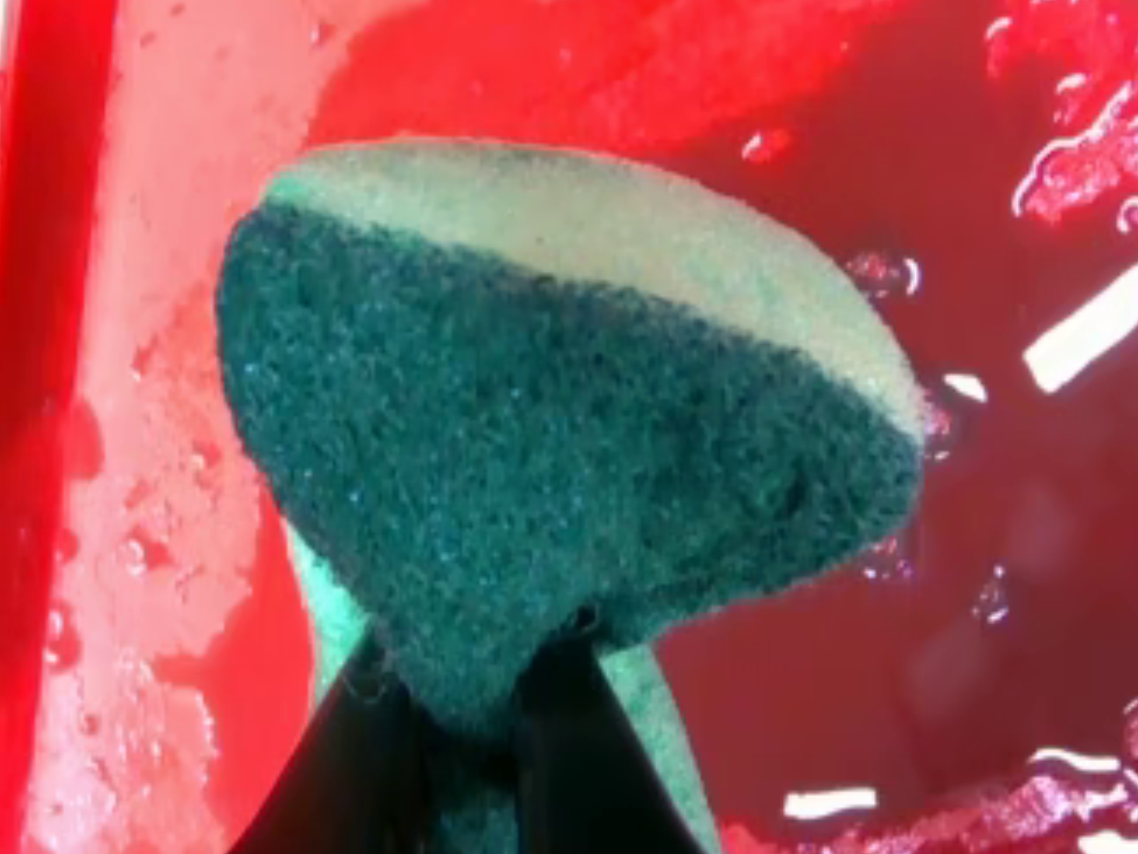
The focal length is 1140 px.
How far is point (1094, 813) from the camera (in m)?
0.206
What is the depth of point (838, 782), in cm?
19.6
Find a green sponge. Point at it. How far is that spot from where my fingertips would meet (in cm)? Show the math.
Where the fingertips would meet: pixel (469, 668), depth ≈ 9.5 cm
Green sponge: pixel (572, 397), depth ≈ 8.1 cm
Ahead = object depth − fingertip depth = 8.1 − 9.5 = -1.4 cm
Right of the fingertips ≈ 0.7 cm
Down from the fingertips ≈ -2.4 cm
Distance = √(ahead² + right² + down²) = √((-1.4)² + 0.7² + (-2.4)²) = 2.9 cm
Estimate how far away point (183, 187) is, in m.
0.163
